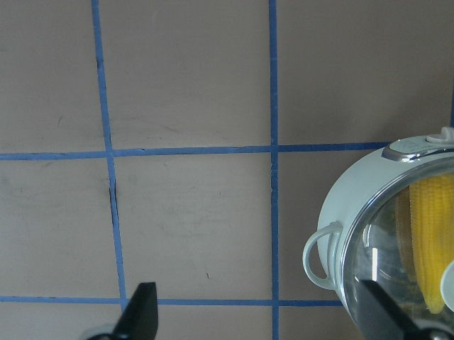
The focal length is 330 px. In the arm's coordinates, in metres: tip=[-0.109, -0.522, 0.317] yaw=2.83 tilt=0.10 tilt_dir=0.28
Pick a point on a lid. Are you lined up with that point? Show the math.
Lid: pixel (399, 247)
Spot straight below the gripper: (255, 175)
Offset right in the picture ≈ 0.191 m
Offset up in the picture ≈ -0.092 m
Picture right, in the arm's axes = (cos(yaw), sin(yaw)) = (cos(2.83), sin(2.83)) = (-0.952, 0.307)
Picture up, in the arm's axes = (-sin(yaw), cos(yaw)) = (-0.307, -0.952)
Move = offset right · picture right + offset up · picture up = 0.191 · (-0.952, 0.307) + (-0.092) · (-0.307, -0.952) = (-0.154, 0.146) m
Target = tip + move = (-0.109, -0.522) + (-0.154, 0.146) = (-0.263, -0.376) m
Length of the move = √((-0.154)² + 0.146²) = 0.212 m
Lined up (within 0.02 m)? 0.212 ≥ 0.02, so no
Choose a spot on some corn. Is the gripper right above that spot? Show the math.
Corn: pixel (430, 194)
Spot straight below the gripper: (255, 175)
Offset right in the picture ≈ 0.199 m
Offset up in the picture ≈ -0.006 m
Picture right, in the arm's axes = (cos(yaw), sin(yaw)) = (cos(2.83), sin(2.83)) = (-0.952, 0.307)
Picture up, in the arm's axes = (-sin(yaw), cos(yaw)) = (-0.307, -0.952)
Move = offset right · picture right + offset up · picture up = 0.199 · (-0.952, 0.307) + (-0.006) · (-0.307, -0.952) = (-0.188, 0.067) m
Target = tip + move = (-0.109, -0.522) + (-0.188, 0.067) = (-0.297, -0.455) m
Length of the move = √((-0.188)² + 0.067²) = 0.200 m
Lined up (within 0.02 m)? 0.200 ≥ 0.02, so no
